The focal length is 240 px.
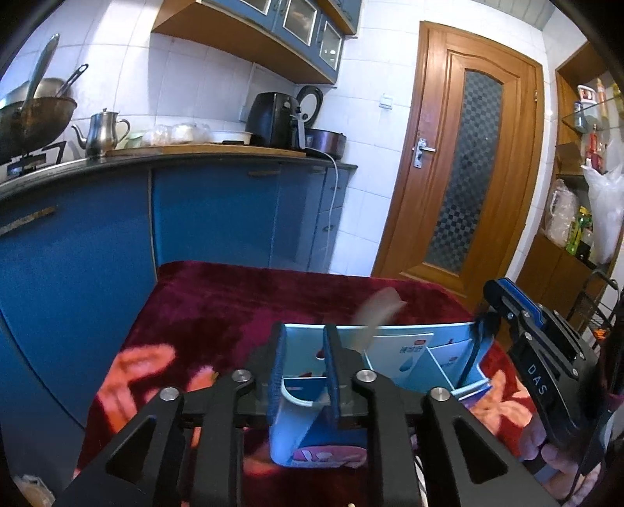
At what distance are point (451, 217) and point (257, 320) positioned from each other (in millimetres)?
1331

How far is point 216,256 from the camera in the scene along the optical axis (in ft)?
2.079

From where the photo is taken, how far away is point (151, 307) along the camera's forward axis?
11.05 inches

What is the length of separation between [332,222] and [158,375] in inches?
51.55

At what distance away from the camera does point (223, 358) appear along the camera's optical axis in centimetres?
24.1

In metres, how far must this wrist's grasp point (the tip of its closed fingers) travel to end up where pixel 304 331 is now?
0.022

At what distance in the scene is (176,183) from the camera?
0.433 m

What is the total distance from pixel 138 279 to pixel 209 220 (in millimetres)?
232

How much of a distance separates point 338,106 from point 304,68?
0.367 meters

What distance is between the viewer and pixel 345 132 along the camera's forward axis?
131.9cm

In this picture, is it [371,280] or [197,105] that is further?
[197,105]

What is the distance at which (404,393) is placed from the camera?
71 millimetres

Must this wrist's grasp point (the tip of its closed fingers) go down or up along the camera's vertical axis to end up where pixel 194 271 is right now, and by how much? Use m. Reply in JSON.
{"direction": "up", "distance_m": 0.027}

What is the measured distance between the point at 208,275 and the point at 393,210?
1.235m

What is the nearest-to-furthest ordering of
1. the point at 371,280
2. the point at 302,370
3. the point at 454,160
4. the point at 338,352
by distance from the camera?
1. the point at 338,352
2. the point at 302,370
3. the point at 371,280
4. the point at 454,160

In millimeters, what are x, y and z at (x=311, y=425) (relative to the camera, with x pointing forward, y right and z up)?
(106, 2, -82)

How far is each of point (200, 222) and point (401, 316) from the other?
485 mm

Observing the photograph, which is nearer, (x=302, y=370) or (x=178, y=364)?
(x=302, y=370)

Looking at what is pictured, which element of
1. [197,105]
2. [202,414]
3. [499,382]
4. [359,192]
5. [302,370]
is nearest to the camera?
[202,414]

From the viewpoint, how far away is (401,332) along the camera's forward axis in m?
0.166

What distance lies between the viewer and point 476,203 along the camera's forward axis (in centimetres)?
110.7

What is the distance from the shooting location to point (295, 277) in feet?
1.406

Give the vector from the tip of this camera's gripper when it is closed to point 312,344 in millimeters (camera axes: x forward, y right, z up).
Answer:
(27, 4, -18)

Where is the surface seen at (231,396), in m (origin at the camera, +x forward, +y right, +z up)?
(0.065, -0.023, -0.040)

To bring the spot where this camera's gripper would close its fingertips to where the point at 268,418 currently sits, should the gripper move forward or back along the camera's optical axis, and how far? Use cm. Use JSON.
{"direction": "back", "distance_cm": 6.7}

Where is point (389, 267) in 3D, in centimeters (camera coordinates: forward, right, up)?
(147.1, 52.6, -0.5)

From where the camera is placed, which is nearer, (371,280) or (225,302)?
(225,302)
